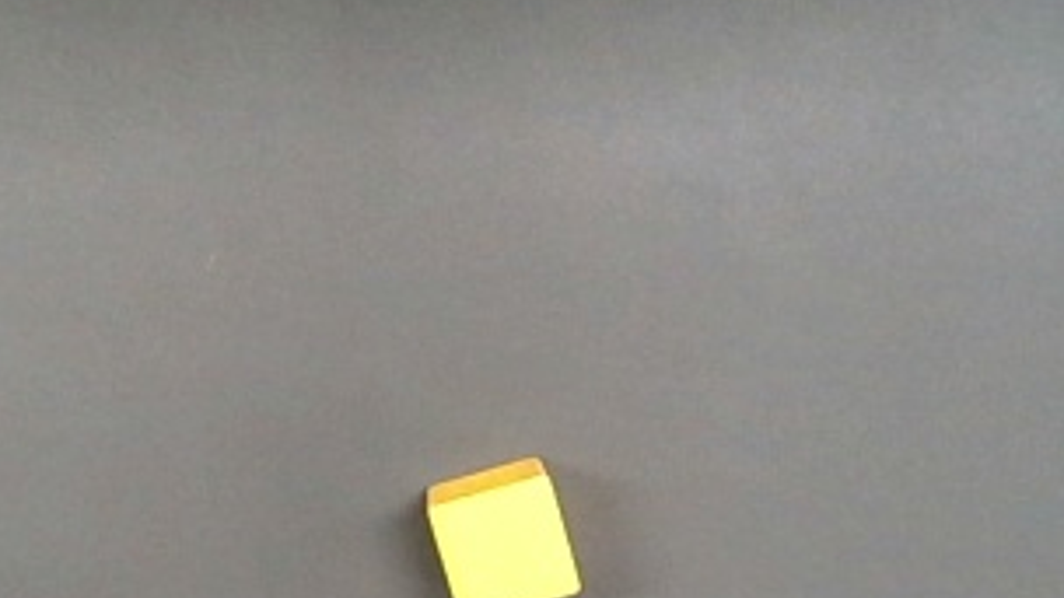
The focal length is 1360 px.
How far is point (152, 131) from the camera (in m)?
0.57
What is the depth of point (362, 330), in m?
0.58
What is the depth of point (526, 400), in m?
0.58
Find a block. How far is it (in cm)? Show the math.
Location: (505, 543)
Edge pixels: (438, 559), (566, 523)
Span in the image = √((566 - 438)² + (559 - 523)²) = 133 px
Real span ≈ 5.3 cm
Depth = focal length × real span / span in the image = 1360 × 5.3 / 133 = 54.2 cm
